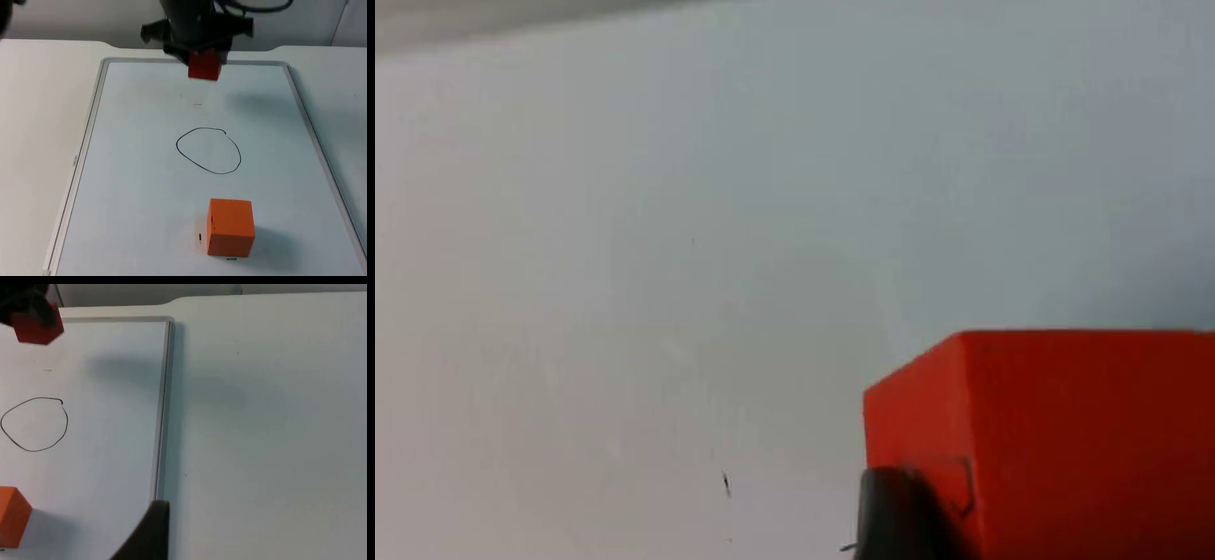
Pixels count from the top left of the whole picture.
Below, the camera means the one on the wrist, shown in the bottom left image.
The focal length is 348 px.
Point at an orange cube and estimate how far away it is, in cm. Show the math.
Location: (11, 513)
Edge pixels: (16, 488), (16, 547)
Apparent size = 547 - 488 = 59 px
Actual size ≈ 6.7 cm
Depth = focal length * actual size / apparent size = 348 * 6.7 / 59 = 39.5 cm
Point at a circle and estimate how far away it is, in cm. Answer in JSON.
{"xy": [34, 424], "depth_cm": 50.1}
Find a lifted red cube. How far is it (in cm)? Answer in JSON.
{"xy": [35, 327], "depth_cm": 49.9}
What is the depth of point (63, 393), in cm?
53.9
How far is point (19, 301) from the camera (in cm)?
44.4
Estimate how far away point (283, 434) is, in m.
0.475
